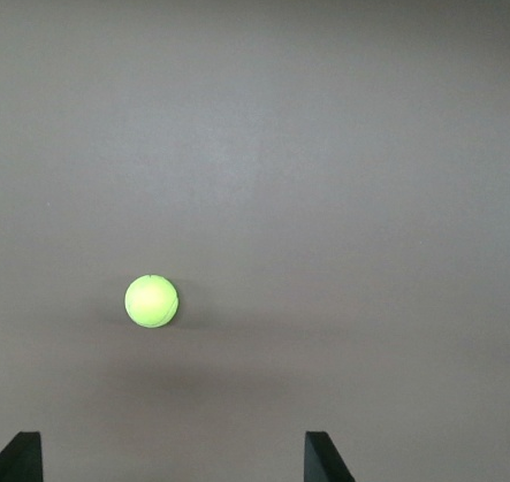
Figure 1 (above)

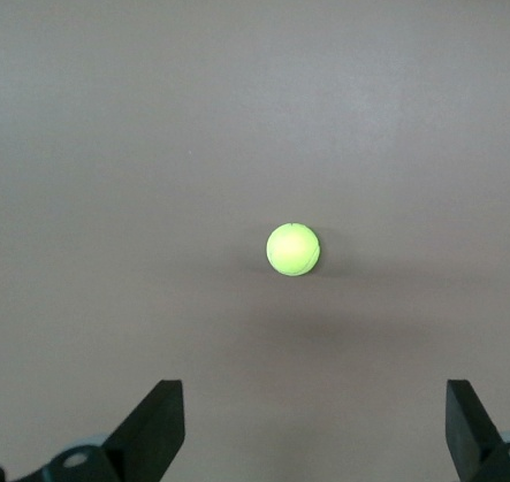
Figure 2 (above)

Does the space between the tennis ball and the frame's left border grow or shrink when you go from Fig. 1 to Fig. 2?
grow
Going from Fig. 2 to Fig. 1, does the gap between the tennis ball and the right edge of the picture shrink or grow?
grow
